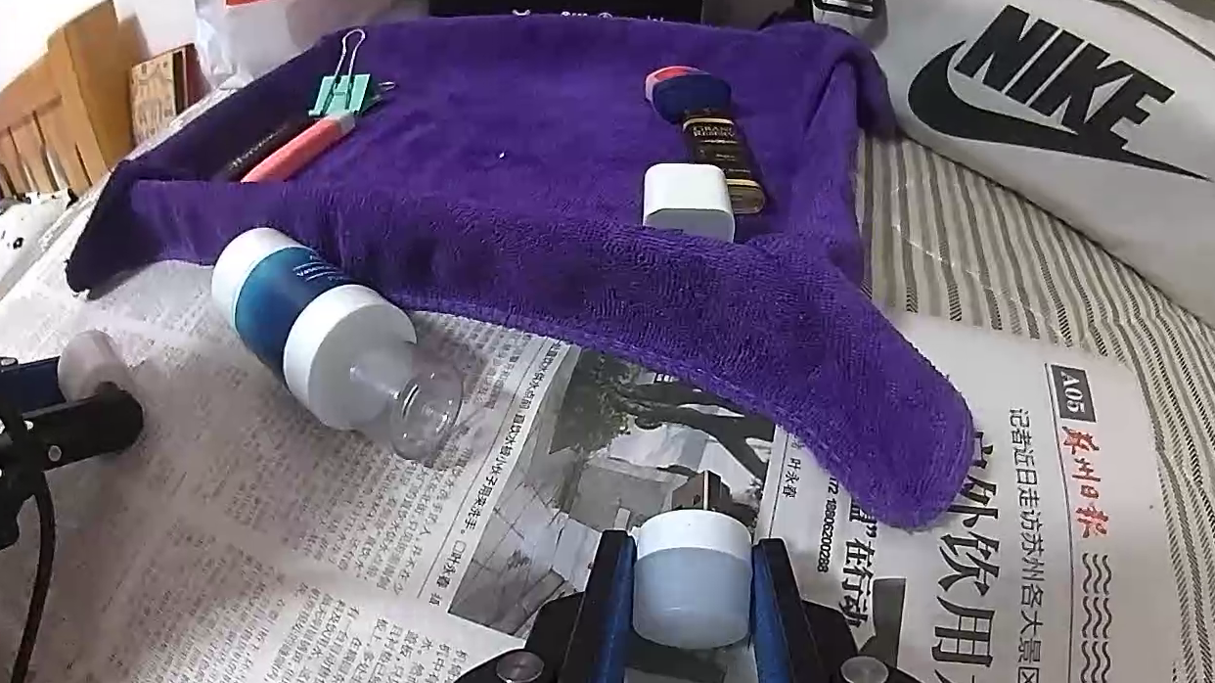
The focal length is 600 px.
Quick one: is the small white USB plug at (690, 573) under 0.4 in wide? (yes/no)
no
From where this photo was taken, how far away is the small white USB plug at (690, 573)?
That's 10.6 cm.
